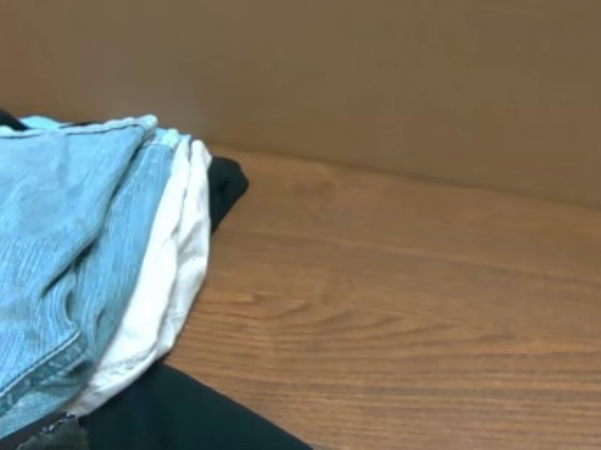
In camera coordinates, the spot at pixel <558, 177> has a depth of 58.6 cm.
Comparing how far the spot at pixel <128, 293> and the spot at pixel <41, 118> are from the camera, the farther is the spot at pixel <41, 118>.
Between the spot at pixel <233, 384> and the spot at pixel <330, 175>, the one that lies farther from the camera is the spot at pixel <330, 175>.
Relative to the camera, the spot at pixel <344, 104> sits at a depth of 58.9 cm.
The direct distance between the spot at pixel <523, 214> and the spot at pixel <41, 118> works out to 50.0 cm.
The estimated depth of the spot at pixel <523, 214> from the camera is 55.9 cm.
